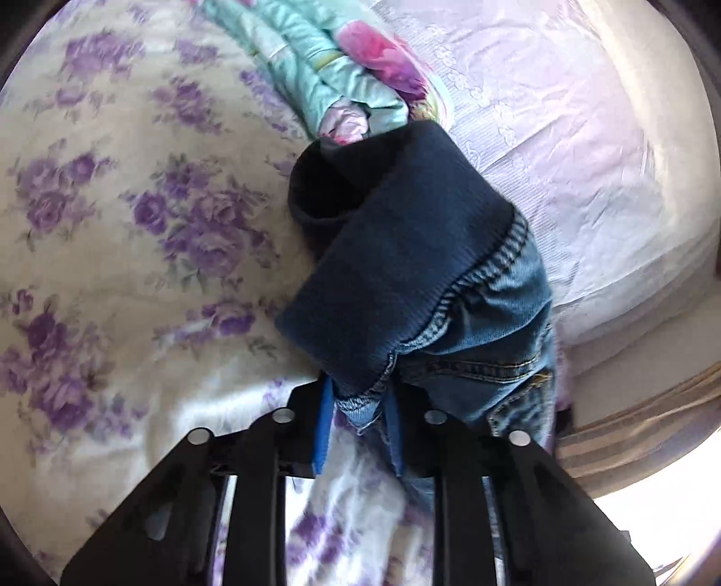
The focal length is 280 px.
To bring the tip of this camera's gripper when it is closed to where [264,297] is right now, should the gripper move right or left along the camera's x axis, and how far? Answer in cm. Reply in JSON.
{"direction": "left", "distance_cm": 4.5}

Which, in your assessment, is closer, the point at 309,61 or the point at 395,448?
the point at 395,448

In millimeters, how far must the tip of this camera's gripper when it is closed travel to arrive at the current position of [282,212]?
102

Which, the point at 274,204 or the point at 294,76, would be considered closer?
the point at 274,204

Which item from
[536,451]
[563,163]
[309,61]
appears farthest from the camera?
[563,163]

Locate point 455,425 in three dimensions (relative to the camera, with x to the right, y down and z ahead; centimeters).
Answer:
(2.9, 3.8, 7.3)

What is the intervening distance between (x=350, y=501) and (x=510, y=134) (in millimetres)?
707

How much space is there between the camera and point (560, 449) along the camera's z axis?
64.7cm

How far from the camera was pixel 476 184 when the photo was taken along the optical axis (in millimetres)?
79

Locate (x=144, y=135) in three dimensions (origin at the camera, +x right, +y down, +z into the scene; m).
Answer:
(-0.115, -0.087, 0.097)

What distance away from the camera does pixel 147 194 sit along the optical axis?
9.7cm

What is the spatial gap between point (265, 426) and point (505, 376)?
8.5 cm

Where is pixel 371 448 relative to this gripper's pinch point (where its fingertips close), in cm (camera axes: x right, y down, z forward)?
(1.0, 6.7, 3.7)

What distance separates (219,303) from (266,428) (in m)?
0.063

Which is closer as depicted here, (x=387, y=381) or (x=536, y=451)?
(x=536, y=451)

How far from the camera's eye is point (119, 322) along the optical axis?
0.248 feet

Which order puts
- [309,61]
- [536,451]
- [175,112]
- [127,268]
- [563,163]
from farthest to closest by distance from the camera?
[563,163] → [309,61] → [175,112] → [127,268] → [536,451]

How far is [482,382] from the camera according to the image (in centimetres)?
9.5

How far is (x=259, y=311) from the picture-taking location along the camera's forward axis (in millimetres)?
125

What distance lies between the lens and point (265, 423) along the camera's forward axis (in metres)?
0.073

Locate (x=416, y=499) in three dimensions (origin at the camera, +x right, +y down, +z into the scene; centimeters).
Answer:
(4.9, 16.8, 18.3)

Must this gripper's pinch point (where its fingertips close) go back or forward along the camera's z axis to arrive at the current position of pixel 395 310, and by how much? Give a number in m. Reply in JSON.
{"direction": "back", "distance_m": 0.041}

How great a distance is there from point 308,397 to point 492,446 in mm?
62

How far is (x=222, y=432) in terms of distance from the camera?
0.091 m

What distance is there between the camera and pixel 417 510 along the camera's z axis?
0.179m

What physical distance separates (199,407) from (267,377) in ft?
0.116
